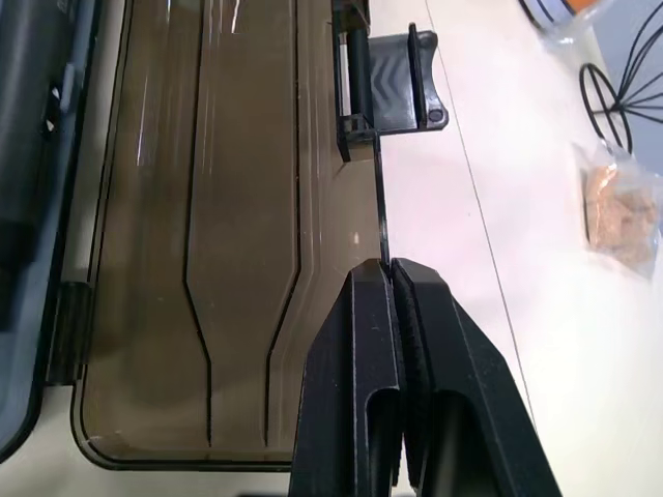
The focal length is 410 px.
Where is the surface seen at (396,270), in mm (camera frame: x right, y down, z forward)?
(15, 5, 87)

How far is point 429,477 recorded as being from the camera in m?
0.063

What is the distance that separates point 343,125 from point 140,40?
9.3 cm

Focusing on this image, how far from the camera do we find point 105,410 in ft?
0.395

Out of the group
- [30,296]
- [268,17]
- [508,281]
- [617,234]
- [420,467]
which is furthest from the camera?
[617,234]

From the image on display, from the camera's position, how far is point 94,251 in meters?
0.131

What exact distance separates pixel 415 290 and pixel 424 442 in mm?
26

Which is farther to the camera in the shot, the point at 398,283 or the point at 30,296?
the point at 30,296

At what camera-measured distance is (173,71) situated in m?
0.150

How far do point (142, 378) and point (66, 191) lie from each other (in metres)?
0.064

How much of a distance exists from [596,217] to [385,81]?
0.378 metres

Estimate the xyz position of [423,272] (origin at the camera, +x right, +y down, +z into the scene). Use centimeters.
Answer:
(2.0, 0.5, 8.4)

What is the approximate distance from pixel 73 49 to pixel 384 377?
15.9 cm

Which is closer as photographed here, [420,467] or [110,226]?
[420,467]

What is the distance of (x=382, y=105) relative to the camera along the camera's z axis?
123mm

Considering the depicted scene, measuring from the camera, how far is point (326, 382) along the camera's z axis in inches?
2.47

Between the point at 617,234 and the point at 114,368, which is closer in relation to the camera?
the point at 114,368

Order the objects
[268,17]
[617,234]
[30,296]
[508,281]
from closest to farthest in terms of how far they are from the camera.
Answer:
[30,296]
[268,17]
[508,281]
[617,234]

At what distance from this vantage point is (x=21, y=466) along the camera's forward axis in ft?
0.374

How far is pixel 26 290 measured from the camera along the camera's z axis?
0.120 meters

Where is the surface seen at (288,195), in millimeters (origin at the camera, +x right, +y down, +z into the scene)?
(-12, -18, 135)

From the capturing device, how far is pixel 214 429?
121 mm
